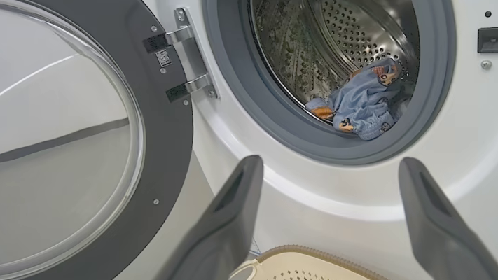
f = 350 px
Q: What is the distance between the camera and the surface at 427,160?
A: 340 mm
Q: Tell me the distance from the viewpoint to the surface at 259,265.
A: 539 mm
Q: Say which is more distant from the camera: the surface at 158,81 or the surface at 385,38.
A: The surface at 385,38
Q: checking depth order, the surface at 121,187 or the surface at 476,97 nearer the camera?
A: The surface at 476,97
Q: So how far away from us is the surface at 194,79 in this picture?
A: 509 mm
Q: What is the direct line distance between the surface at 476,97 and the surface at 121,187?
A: 454 mm
